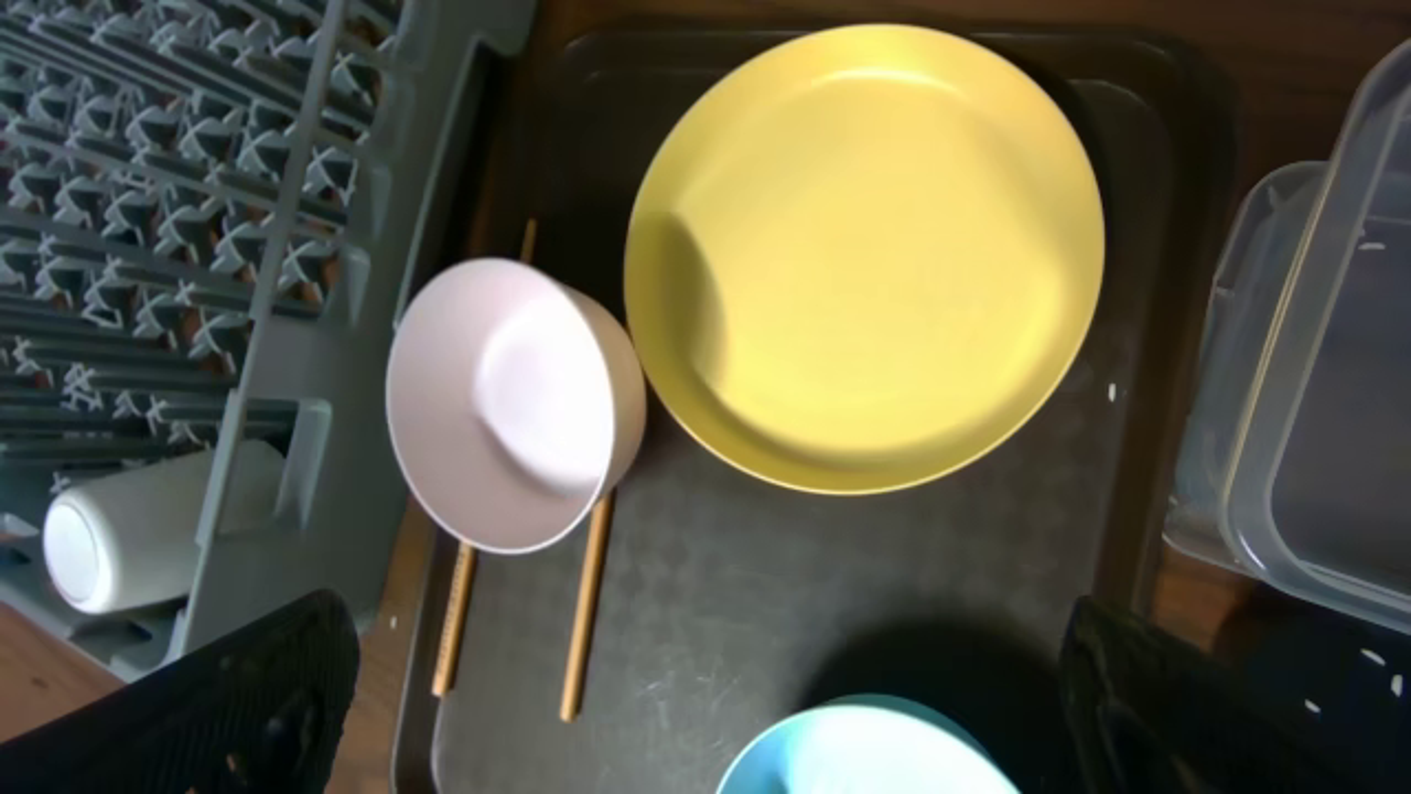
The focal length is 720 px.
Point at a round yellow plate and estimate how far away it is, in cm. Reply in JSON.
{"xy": [865, 239], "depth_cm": 29.5}
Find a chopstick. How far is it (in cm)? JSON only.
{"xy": [457, 605], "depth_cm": 35.4}
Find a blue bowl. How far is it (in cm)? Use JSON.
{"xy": [869, 742], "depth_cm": 27.2}
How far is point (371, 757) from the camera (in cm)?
37.2
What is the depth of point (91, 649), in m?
0.307
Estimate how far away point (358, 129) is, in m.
0.304
